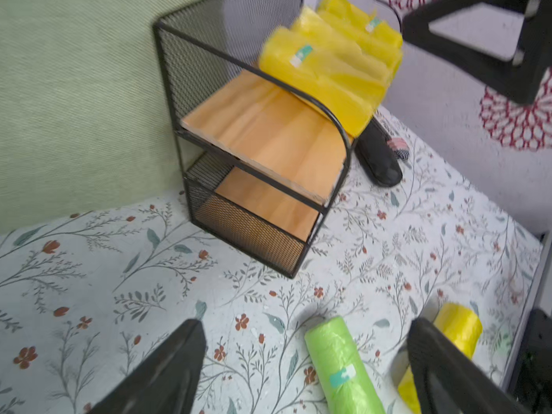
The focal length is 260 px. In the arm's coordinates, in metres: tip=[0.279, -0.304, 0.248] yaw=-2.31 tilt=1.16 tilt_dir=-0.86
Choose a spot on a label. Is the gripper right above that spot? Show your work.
Label: pixel (347, 373)
Where the gripper would land: (247, 382)
Error right in the picture: about 0.097 m
Error up in the picture: about 0.005 m
Picture right, in the arm's axes = (cos(yaw), sin(yaw)) = (cos(-2.31), sin(-2.31)) = (-0.674, -0.739)
Picture up, in the arm's axes = (-sin(yaw), cos(yaw)) = (0.739, -0.674)
Move = error right * picture right + error up * picture up = 0.097 * (-0.674, -0.739) + 0.005 * (0.739, -0.674) = (-0.062, -0.075) m
Target = tip + move = (0.279, -0.304) + (-0.062, -0.075) = (0.217, -0.379) m
Distance to move = sqrt((-0.062)^2 + (-0.075)^2) = 0.097 m
Lined up (within 0.02 m)? 0.097 >= 0.02, so no
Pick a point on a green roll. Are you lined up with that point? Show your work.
Green roll: pixel (352, 397)
Where the gripper would land: (247, 382)
Error right in the picture: about 0.101 m
Error up in the picture: about -0.012 m
Picture right, in the arm's axes = (cos(yaw), sin(yaw)) = (cos(-2.31), sin(-2.31)) = (-0.674, -0.739)
Picture up, in the arm's axes = (-sin(yaw), cos(yaw)) = (0.739, -0.674)
Move = error right * picture right + error up * picture up = 0.101 * (-0.674, -0.739) + (-0.012) * (0.739, -0.674) = (-0.077, -0.067) m
Target = tip + move = (0.279, -0.304) + (-0.077, -0.067) = (0.202, -0.371) m
Distance to move = sqrt((-0.077)^2 + (-0.067)^2) = 0.102 m
Lined up (within 0.02 m)? 0.102 >= 0.02, so no
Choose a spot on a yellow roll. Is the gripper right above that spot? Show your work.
Yellow roll: pixel (458, 323)
Where the gripper would land: (247, 382)
Error right in the picture: about 0.257 m
Error up in the picture: about 0.060 m
Picture right, in the arm's axes = (cos(yaw), sin(yaw)) = (cos(-2.31), sin(-2.31)) = (-0.674, -0.739)
Picture up, in the arm's axes = (-sin(yaw), cos(yaw)) = (0.739, -0.674)
Move = error right * picture right + error up * picture up = 0.257 * (-0.674, -0.739) + 0.060 * (0.739, -0.674) = (-0.129, -0.230) m
Target = tip + move = (0.279, -0.304) + (-0.129, -0.230) = (0.150, -0.534) m
Distance to move = sqrt((-0.129)^2 + (-0.230)^2) = 0.264 m
Lined up (within 0.02 m)? 0.264 >= 0.02, so no
